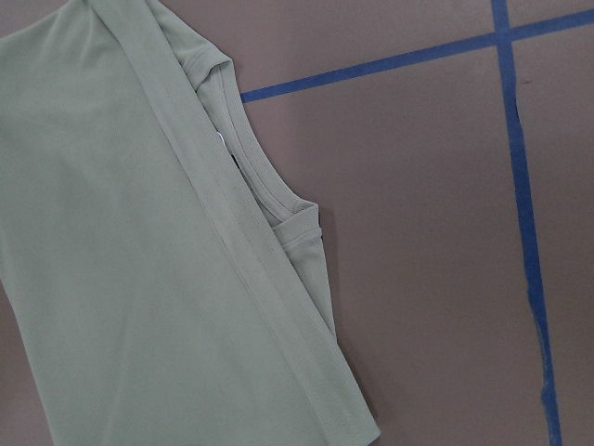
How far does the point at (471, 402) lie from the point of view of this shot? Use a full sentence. The camera's distance to the point at (471, 402) comes out to 30.3cm.
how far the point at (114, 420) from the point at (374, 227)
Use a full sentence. The distance from the point at (114, 420) to the point at (374, 227) is 30.4cm.
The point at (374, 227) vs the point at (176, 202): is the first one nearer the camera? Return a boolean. True
